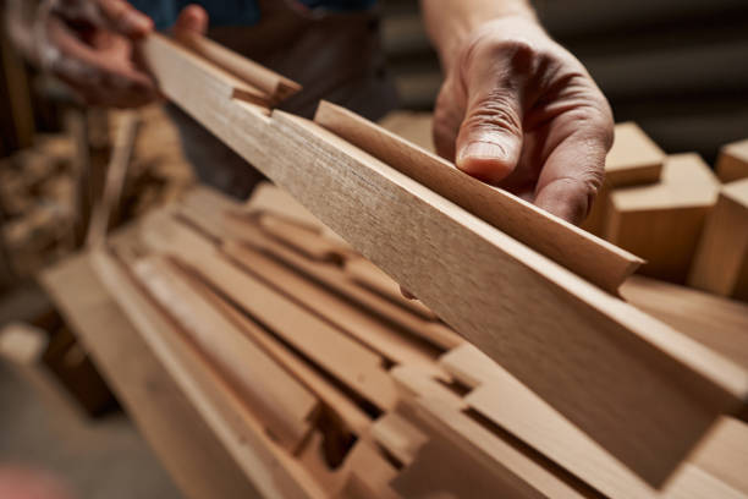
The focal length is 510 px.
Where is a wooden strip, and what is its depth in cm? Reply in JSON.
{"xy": [521, 306], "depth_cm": 24.4}
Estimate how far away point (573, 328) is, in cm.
23.0
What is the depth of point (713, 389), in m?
0.198
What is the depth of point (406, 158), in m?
0.315
